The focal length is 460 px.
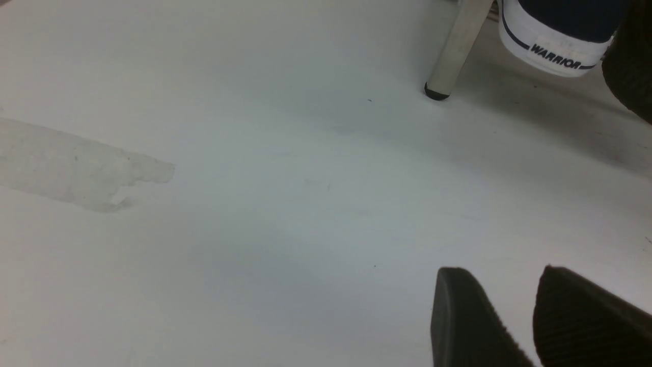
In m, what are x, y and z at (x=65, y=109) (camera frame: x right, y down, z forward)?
(-0.163, -0.050, 0.288)

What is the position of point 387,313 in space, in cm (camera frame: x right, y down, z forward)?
(3.0, 6.4, 23.8)

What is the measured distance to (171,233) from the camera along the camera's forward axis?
0.245 metres

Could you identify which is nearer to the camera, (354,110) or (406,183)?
(406,183)

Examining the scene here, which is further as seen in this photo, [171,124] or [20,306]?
[171,124]

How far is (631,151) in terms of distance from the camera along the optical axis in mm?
373

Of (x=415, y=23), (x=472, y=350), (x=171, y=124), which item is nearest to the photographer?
(x=472, y=350)

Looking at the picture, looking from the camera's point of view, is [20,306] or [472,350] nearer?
[472,350]

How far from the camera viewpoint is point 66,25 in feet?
1.117

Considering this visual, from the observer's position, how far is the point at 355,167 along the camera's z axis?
11.91 inches

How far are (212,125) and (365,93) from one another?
0.403 feet

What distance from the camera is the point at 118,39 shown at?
1.121ft

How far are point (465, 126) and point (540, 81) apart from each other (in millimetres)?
119

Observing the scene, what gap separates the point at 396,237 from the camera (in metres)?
0.271

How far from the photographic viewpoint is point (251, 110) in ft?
1.048

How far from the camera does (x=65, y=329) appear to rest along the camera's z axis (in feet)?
0.671

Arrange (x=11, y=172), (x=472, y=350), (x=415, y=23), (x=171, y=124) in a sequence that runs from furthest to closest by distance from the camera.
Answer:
(x=415, y=23) → (x=171, y=124) → (x=11, y=172) → (x=472, y=350)

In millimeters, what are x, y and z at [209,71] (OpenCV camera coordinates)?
(-87, -87, 338)

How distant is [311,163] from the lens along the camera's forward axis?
298 mm

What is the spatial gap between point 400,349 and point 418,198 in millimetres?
103

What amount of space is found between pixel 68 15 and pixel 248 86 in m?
0.150

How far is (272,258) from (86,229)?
0.096 meters

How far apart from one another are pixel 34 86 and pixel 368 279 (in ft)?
0.797
